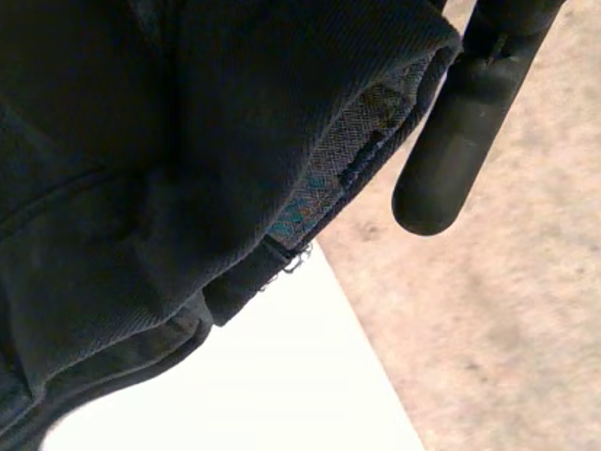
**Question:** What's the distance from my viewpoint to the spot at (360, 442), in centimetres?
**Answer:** 61.7 cm.

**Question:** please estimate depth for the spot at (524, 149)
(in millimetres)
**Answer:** 658 mm.

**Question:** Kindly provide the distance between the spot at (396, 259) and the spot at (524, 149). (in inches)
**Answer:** 7.7 in.

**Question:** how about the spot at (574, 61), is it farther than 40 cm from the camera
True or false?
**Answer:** True.

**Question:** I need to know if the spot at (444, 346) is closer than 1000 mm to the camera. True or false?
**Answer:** True.

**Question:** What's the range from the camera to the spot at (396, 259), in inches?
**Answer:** 28.9 in.

